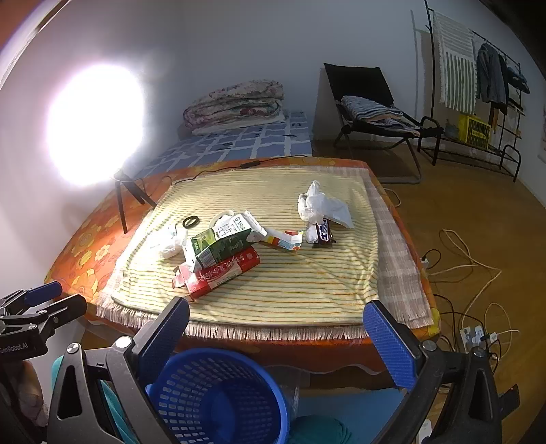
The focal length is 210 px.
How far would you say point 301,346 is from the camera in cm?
27.0

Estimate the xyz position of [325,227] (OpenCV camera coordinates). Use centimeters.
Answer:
(9.9, -1.8, 40.3)

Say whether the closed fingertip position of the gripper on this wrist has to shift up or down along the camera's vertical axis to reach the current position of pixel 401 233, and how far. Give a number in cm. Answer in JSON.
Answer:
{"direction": "up", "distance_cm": 4.4}

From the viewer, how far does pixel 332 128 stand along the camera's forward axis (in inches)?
68.84

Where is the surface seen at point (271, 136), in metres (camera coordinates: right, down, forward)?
(-0.015, -0.548, 1.048)

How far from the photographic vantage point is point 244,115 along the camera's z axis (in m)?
1.293

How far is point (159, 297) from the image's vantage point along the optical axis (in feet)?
1.102

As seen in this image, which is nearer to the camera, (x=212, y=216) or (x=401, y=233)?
(x=401, y=233)

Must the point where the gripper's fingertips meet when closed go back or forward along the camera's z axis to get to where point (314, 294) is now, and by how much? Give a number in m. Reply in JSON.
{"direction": "forward", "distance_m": 0.190}

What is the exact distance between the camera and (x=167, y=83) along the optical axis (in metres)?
1.269

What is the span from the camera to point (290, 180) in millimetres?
573

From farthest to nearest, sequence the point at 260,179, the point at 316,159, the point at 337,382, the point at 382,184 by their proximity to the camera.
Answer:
the point at 382,184, the point at 316,159, the point at 260,179, the point at 337,382

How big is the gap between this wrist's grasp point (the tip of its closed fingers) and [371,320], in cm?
6.0

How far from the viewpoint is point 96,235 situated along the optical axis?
54.7 cm

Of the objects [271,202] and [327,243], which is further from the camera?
[271,202]

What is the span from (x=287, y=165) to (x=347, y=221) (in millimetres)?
365

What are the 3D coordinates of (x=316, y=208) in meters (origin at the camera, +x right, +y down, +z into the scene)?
(0.080, -0.054, 0.389)

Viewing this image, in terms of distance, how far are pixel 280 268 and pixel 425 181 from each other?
1.349 meters

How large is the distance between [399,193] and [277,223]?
3.204ft

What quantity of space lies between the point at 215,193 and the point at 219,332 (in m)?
0.391

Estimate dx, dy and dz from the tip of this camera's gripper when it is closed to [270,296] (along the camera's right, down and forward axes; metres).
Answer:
(-0.007, 0.058, 0.194)

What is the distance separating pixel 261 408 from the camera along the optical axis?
40.5 centimetres

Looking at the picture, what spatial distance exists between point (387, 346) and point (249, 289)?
27.9 centimetres

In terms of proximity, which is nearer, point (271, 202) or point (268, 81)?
point (271, 202)

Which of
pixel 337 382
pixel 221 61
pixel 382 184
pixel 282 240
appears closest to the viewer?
pixel 282 240

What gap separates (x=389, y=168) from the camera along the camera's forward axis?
1288 mm

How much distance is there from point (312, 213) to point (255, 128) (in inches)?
44.05
